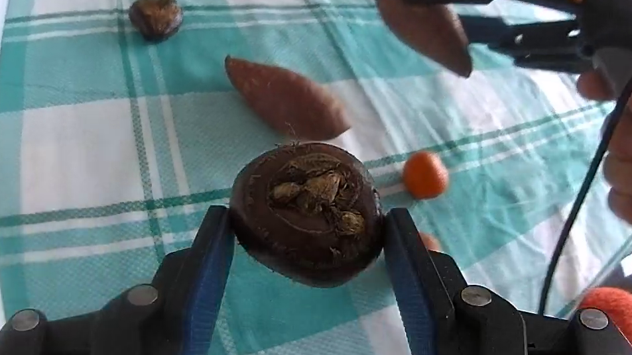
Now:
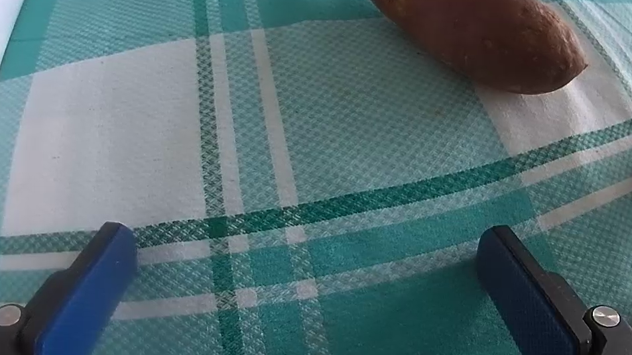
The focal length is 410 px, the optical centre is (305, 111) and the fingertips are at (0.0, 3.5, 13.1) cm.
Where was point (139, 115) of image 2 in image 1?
[100, 143]
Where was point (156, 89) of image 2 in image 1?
[108, 128]
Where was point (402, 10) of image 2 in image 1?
[246, 92]
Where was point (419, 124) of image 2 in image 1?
[251, 156]
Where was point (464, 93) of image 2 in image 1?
[278, 139]
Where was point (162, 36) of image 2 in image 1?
[107, 94]
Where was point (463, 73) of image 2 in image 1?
[277, 129]
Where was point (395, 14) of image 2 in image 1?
[243, 92]
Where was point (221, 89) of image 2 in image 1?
[146, 131]
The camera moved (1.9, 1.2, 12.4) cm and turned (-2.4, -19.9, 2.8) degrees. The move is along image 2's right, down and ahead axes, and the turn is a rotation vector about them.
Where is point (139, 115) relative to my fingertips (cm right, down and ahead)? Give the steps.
In image 1: (100, 143)
Lens distortion: too large to triangulate
Estimated depth ≈ 13.6 cm
Right of the camera ≈ -5.9 cm
Down from the camera ≈ 0.1 cm
Offset = (right, down, depth) - fingertips = (-5.9, 0.1, 13.6) - (0.0, 3.5, 13.1) = (-5.9, -3.4, 0.5) cm
Between the fingers? no
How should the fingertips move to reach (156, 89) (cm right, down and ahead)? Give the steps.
In image 1: (108, 128)
Lens distortion: too large to triangulate
Estimated depth ≈ 14.4 cm
Right of the camera ≈ -5.5 cm
Down from the camera ≈ -0.8 cm
Offset = (right, down, depth) - fingertips = (-5.5, -0.8, 14.4) - (0.0, 3.5, 13.1) = (-5.5, -4.3, 1.3) cm
Between the fingers? no
